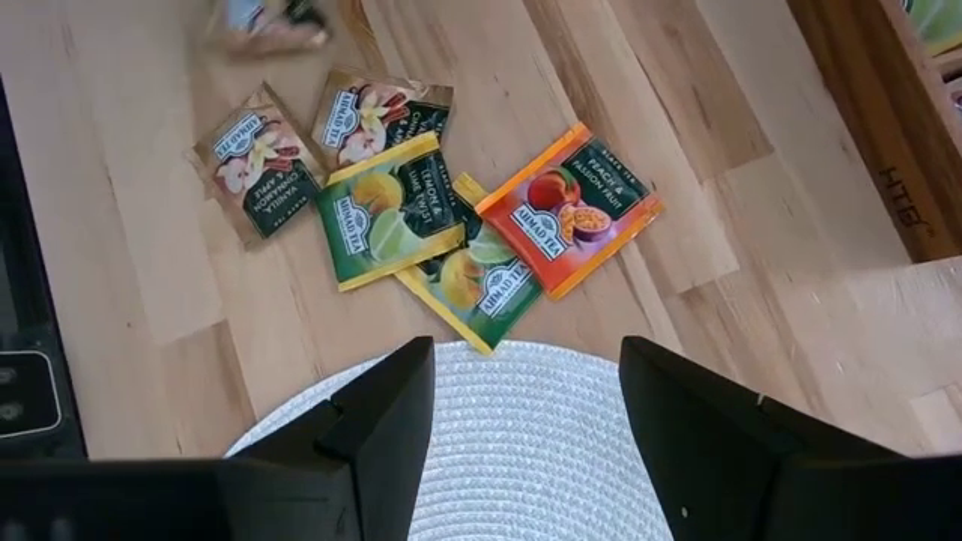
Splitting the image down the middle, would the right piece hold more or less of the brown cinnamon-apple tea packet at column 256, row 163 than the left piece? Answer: Less
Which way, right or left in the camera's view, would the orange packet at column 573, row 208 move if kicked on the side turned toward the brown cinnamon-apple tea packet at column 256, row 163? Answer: Right
